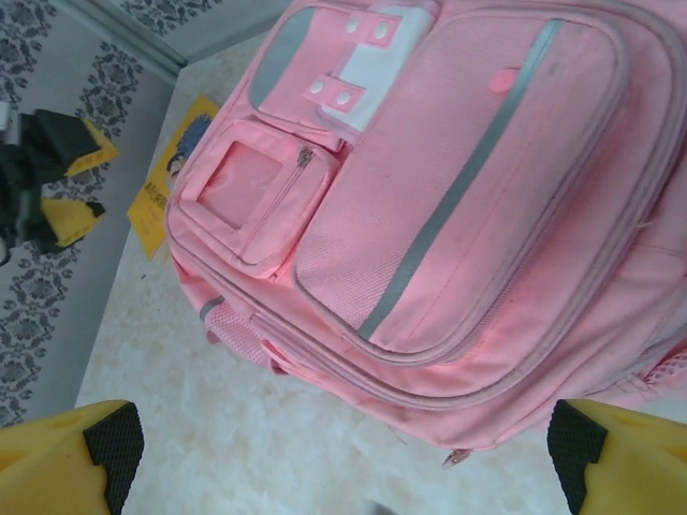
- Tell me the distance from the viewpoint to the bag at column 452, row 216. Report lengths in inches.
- 9.3 in
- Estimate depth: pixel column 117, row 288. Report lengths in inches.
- 24.1 in
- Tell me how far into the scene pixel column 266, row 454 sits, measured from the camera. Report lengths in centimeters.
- 36.6 cm
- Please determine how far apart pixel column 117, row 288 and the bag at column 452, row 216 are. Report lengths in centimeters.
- 54.5 cm
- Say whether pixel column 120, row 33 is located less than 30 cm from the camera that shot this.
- no
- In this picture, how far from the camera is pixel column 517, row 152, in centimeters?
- 22.8 cm
